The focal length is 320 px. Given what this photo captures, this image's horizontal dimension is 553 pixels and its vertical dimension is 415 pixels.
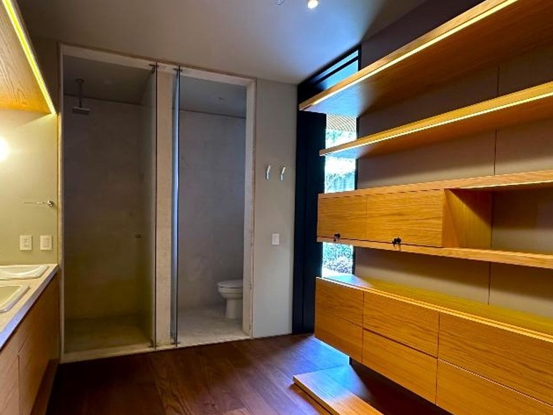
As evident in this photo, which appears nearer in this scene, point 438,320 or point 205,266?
point 438,320

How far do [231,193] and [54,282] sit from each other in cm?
265

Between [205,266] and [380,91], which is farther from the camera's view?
[205,266]

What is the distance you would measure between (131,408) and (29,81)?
7.09ft

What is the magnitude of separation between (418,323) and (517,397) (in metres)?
0.48

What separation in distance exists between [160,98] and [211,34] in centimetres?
78

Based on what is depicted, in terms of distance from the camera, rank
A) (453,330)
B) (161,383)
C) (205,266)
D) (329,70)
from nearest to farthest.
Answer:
1. (453,330)
2. (161,383)
3. (329,70)
4. (205,266)

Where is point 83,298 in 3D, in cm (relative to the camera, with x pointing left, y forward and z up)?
(232, 340, -110)

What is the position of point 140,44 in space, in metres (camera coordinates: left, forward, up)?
(1.12, 2.52, 1.31)

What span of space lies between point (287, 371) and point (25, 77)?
2.76 m

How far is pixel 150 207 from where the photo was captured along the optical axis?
298cm

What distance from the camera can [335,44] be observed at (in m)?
2.75

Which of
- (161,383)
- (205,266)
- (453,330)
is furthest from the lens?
(205,266)

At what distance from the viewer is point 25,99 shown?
6.63 feet

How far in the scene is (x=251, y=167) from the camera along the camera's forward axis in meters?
3.28

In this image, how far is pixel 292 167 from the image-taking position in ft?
11.4

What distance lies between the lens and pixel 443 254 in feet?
5.77

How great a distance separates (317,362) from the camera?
2758 mm

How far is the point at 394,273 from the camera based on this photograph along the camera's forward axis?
7.82 ft

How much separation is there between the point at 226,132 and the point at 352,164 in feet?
6.64

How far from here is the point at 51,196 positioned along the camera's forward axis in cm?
229

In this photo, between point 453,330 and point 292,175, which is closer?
point 453,330

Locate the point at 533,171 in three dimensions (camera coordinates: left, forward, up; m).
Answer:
(-1.13, 1.64, 0.15)
